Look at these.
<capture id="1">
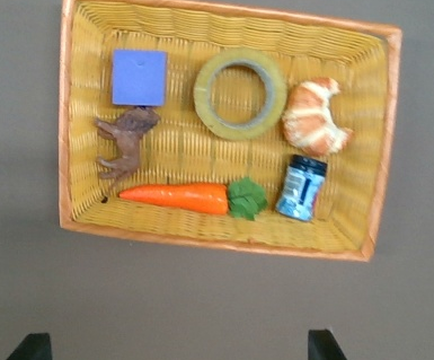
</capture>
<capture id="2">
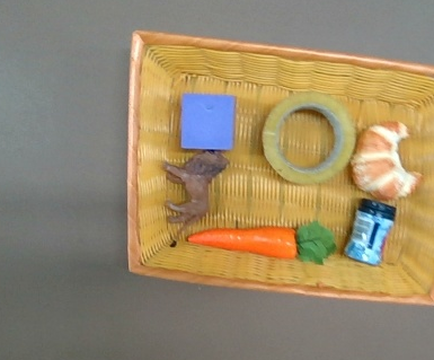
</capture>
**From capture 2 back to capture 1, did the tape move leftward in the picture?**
Yes.

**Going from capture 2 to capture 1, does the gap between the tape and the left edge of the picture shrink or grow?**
Shrink.

